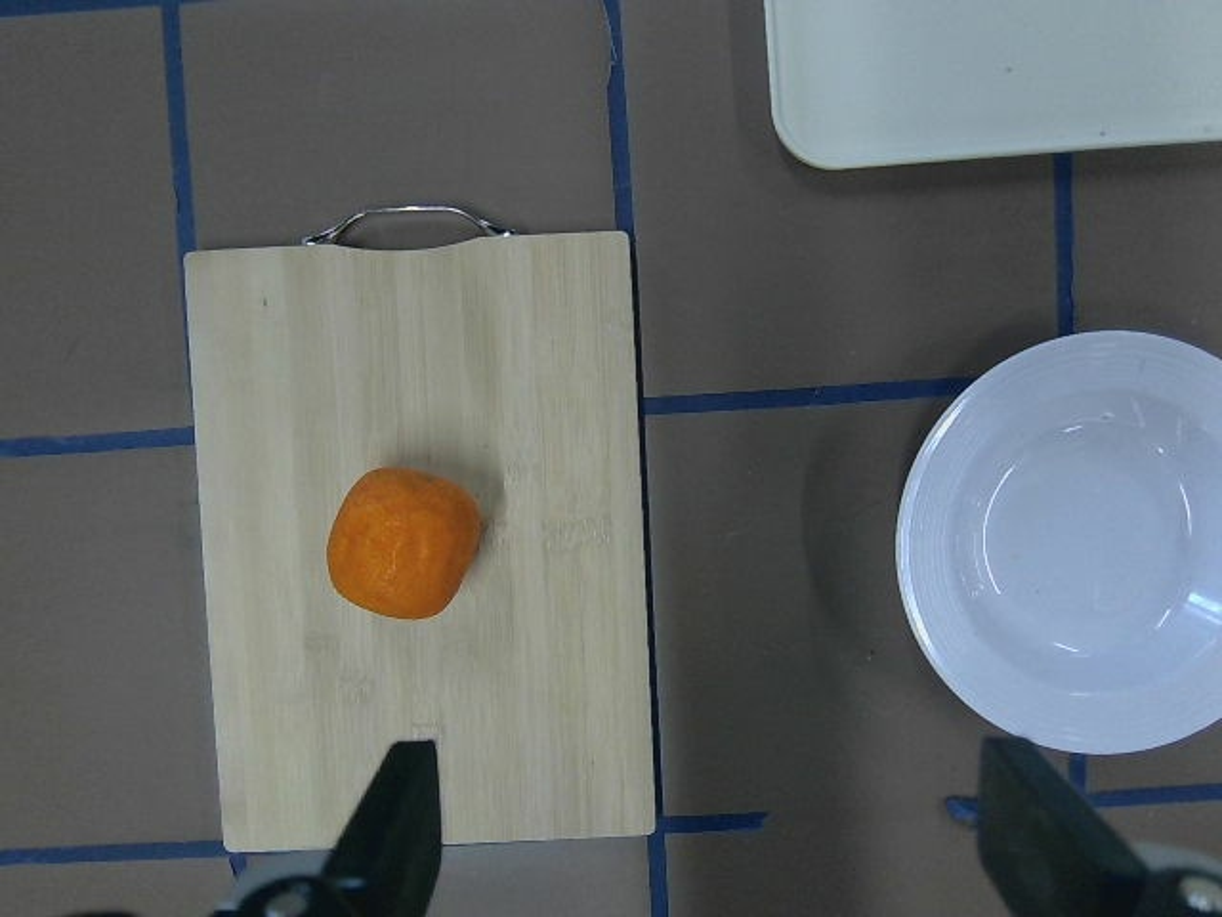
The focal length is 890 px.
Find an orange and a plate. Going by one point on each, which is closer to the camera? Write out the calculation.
Orange: at (405, 533), depth ≈ 43.7 cm
Plate: at (1058, 533), depth ≈ 49.7 cm
Compare the depths: 43.7 < 49.7
Answer: orange
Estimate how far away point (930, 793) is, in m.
0.51
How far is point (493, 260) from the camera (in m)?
0.49
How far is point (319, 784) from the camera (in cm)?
51.1
